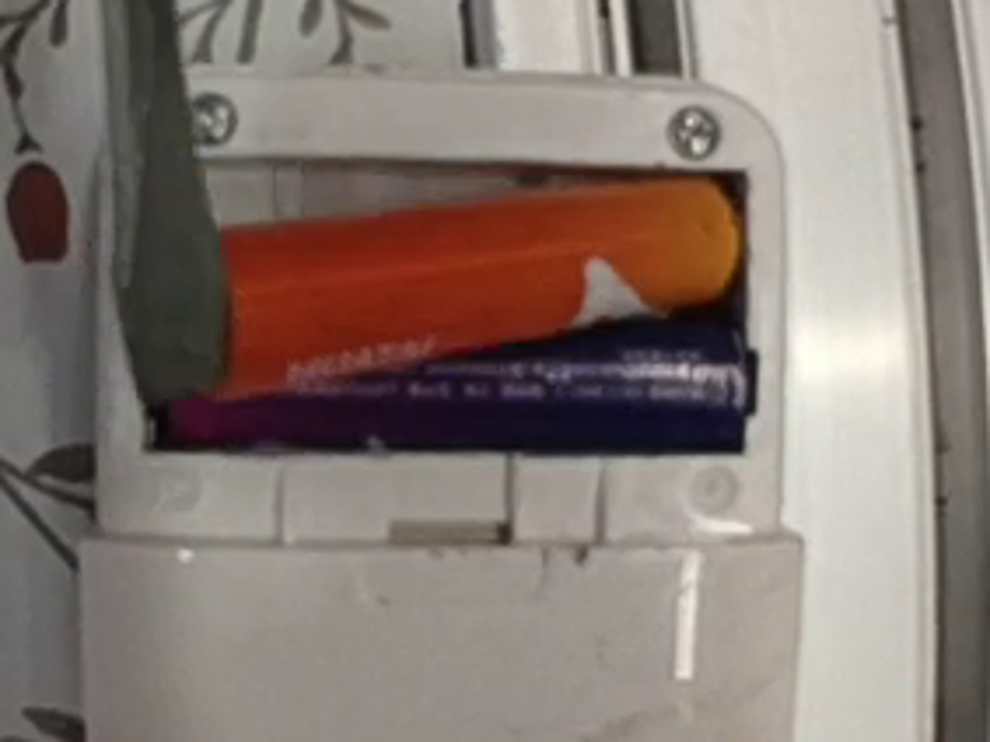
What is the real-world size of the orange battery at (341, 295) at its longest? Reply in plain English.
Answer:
I'd guess 1.5 inches.
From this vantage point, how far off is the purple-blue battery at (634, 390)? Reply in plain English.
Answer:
It's roughly 3.4 inches from the lens.
